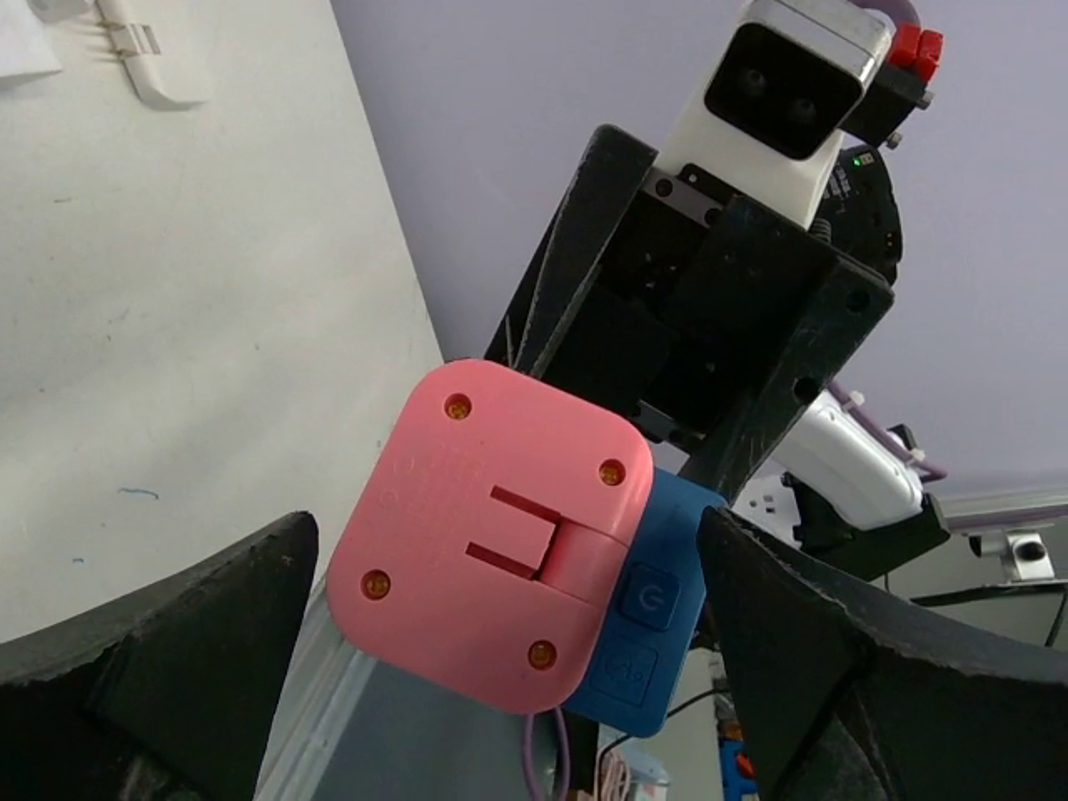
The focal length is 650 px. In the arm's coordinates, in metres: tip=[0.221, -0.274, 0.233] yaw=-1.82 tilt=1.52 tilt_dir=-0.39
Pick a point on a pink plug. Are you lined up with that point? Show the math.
Pink plug: pixel (493, 543)
Where the gripper would land if lowered vertically: left of the image
Error right in the image: about -0.011 m (as if seen from straight overhead; perspective puts the point's pixel right of the landing spot)
Error up in the image: about -0.011 m
Image right, in the arm's axes = (cos(yaw), sin(yaw)) = (cos(-1.82), sin(-1.82)) = (-0.247, -0.969)
Image up, in the arm's axes = (-sin(yaw), cos(yaw)) = (0.969, -0.247)
Move = error right * image right + error up * image up = -0.011 * (-0.247, -0.969) + (-0.011) * (0.969, -0.247) = (-0.008, 0.013) m
Goal = tip + move = (0.221, -0.274) + (-0.008, 0.013) = (0.213, -0.261) m
Distance to move = sqrt((-0.008)^2 + 0.013^2) = 0.015 m
Lined up (within 0.02 m)? 0.015 < 0.02, so yes
